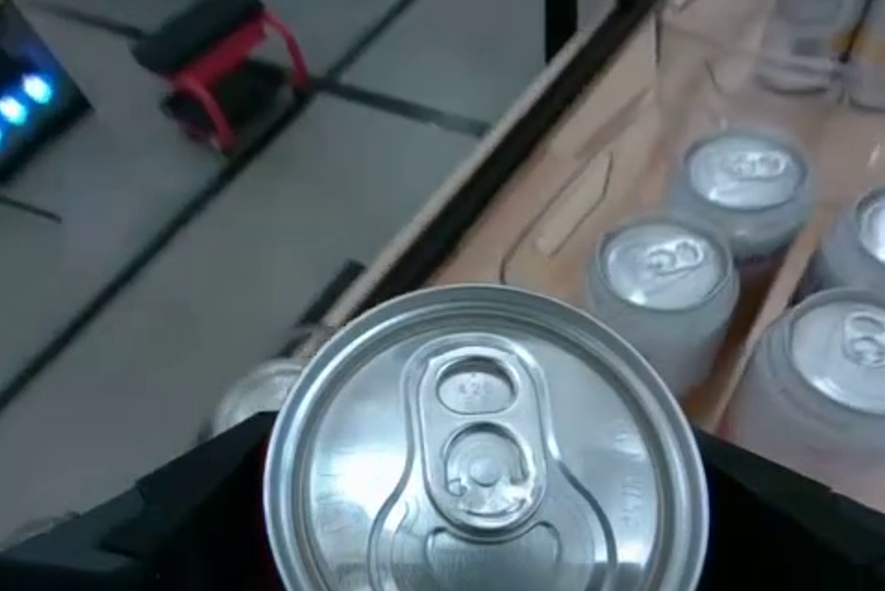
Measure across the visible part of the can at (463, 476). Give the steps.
Physical size ≈ 5.9 cm
Edge pixels: (267, 476), (702, 476)
Apparent size = 702 − 267 = 435 px
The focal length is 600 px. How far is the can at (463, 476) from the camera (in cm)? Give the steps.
Depth = focal length × physical size ÷ apparent size = 600 × 5.9 ÷ 435 = 8.1 cm
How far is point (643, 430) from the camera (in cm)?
8.7
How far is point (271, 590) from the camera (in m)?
0.08
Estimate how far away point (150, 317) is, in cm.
166.9
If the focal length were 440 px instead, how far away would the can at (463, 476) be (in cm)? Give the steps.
Depth = focal length × physical size ÷ apparent size = 440 × 5.9 ÷ 435 = 6.0 cm
